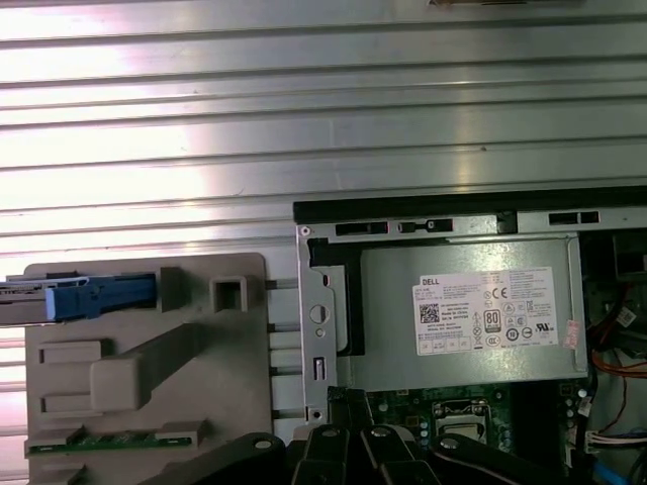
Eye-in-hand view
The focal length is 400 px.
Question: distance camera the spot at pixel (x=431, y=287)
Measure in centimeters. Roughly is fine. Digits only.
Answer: 21

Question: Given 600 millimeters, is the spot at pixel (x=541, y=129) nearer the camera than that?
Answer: yes

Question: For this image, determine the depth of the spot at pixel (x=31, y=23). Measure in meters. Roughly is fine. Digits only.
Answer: 0.37

